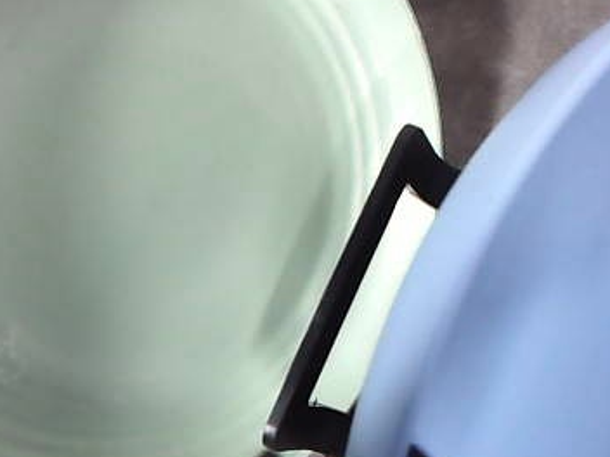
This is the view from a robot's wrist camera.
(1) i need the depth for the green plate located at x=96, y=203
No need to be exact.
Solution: I'd estimate 244 millimeters.
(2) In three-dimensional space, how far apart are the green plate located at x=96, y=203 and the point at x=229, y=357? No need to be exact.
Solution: It's about 70 millimeters.
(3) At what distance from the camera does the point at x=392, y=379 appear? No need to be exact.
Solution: It's roughly 107 millimeters from the lens.
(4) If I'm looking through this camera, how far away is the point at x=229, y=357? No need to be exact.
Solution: Looks like 271 millimeters.
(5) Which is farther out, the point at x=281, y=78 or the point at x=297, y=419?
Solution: Looks like the point at x=281, y=78.
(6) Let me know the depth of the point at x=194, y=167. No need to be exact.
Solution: Its depth is about 259 millimeters.
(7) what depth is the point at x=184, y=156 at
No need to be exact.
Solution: About 256 millimeters from the camera.
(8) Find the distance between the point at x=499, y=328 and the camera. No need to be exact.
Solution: Somewhere near 149 millimeters.
